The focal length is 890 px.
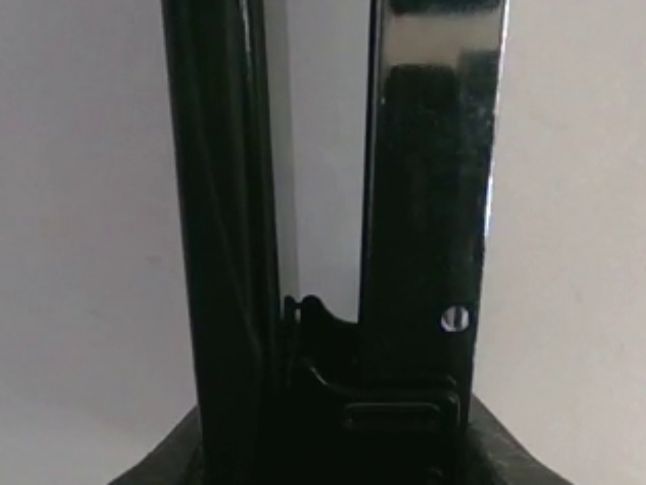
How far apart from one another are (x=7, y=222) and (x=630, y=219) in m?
0.11

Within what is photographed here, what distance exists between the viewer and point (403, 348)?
0.11 metres

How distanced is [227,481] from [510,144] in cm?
6.7

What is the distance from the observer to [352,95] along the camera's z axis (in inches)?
5.54

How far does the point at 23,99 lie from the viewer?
0.15m

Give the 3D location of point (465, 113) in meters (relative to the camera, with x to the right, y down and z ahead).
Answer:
(0.016, -0.014, 0.097)

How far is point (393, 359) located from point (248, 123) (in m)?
0.04

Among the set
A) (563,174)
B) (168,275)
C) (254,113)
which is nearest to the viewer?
(254,113)

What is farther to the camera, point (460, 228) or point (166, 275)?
point (166, 275)

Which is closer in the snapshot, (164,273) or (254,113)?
(254,113)

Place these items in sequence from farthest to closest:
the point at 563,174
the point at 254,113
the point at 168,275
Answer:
1. the point at 168,275
2. the point at 563,174
3. the point at 254,113

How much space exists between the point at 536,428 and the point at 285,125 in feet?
0.25

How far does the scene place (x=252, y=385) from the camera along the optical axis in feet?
0.32

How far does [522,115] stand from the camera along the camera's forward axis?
0.13 m

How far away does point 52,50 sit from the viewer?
14.6 centimetres

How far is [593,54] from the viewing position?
0.13m

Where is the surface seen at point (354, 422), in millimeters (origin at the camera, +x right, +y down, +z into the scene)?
(4, 22, 108)

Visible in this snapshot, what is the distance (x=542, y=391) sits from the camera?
0.15 m

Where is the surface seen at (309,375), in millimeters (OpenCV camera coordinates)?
(-2, 16, 107)

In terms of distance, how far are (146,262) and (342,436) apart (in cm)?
6.0

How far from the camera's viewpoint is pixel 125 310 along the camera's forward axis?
6.26 inches

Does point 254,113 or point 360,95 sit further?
point 360,95

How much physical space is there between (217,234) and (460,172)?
0.092 ft
